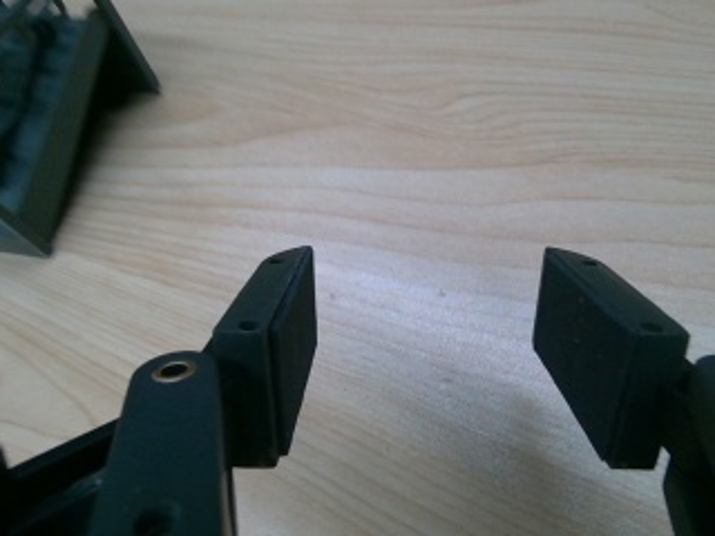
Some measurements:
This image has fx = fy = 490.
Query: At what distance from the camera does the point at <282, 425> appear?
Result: The range from the camera to the point at <282, 425> is 0.077 meters.
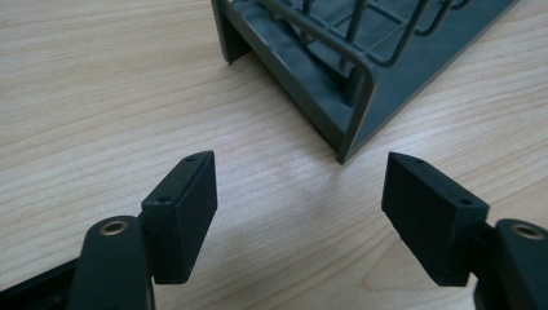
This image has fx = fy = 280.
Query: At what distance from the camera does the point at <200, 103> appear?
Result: The range from the camera to the point at <200, 103> is 0.157 meters.
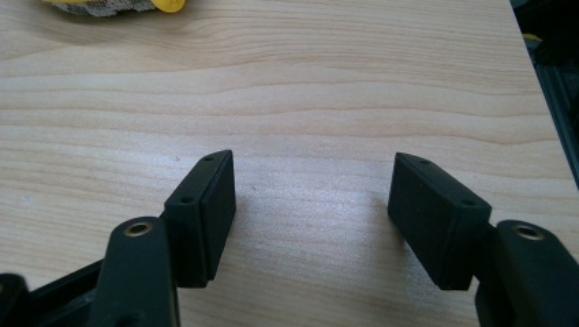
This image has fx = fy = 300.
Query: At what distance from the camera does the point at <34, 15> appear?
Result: The range from the camera to the point at <34, 15> is 0.160 meters.
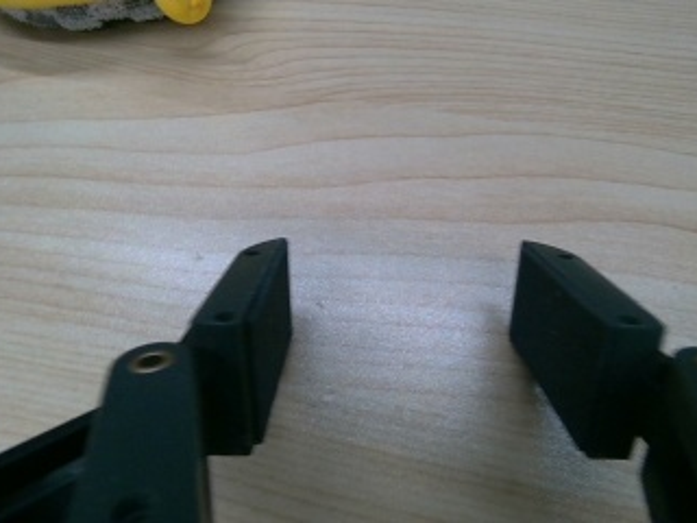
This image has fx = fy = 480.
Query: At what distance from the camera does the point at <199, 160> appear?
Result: The range from the camera to the point at <199, 160> is 0.135 meters.
